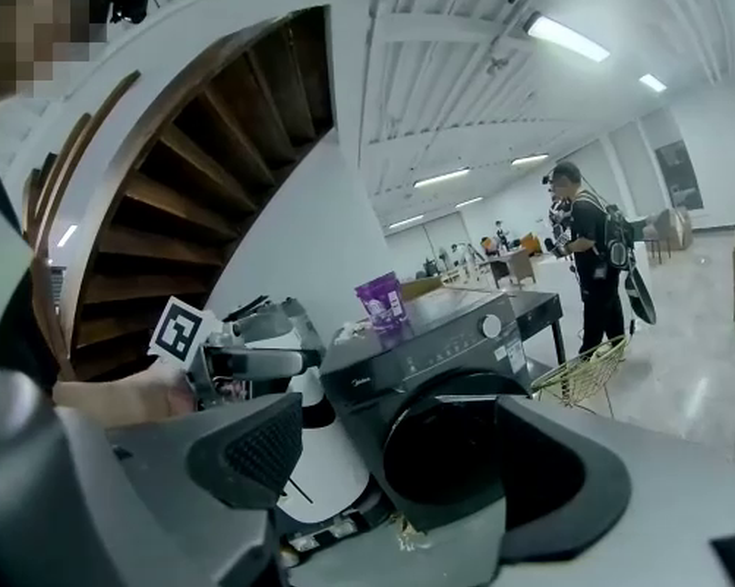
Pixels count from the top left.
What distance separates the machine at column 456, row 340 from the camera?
21.7 inches

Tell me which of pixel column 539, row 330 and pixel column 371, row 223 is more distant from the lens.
Pixel column 371, row 223

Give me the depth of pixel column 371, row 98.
64.6 inches

